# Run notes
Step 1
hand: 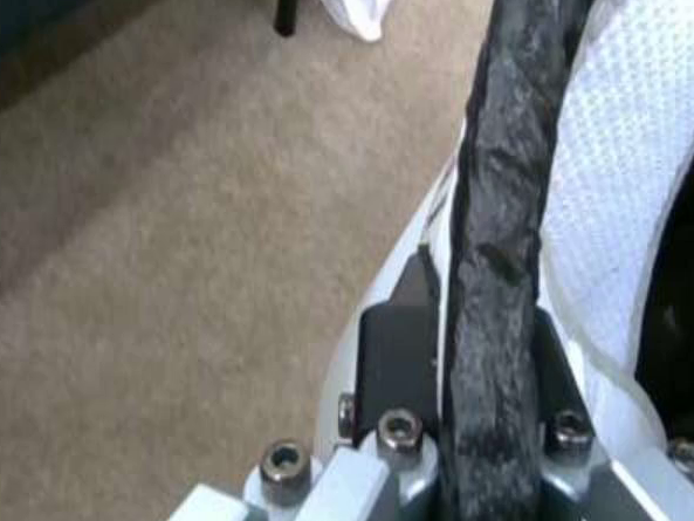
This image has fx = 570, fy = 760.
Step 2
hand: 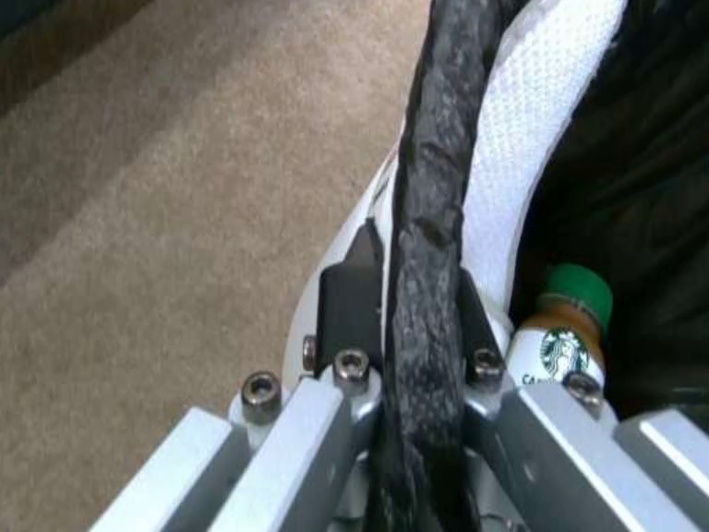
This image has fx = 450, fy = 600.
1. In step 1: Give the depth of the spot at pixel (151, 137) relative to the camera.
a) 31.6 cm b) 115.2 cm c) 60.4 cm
c
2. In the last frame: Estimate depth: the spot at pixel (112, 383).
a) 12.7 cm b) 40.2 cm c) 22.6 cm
b
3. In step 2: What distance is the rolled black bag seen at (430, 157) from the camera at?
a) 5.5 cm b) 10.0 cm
b
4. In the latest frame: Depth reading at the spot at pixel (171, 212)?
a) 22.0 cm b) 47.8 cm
b
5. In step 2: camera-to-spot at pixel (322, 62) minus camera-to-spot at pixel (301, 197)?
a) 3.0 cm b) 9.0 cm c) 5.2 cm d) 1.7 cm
b
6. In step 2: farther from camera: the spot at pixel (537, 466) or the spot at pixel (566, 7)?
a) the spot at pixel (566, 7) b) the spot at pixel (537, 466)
a
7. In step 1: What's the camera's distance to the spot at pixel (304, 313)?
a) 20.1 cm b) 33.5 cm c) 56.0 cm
c
